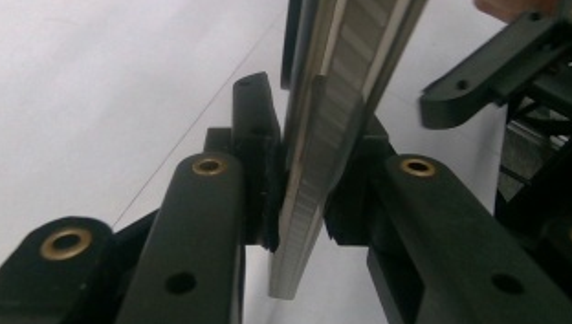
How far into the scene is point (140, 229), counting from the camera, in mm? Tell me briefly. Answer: Somewhere near 77 mm.
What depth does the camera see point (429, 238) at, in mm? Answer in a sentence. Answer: It's roughly 65 mm from the lens.
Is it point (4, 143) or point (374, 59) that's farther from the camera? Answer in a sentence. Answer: That's point (4, 143).
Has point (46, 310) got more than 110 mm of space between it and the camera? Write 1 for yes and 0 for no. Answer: 0
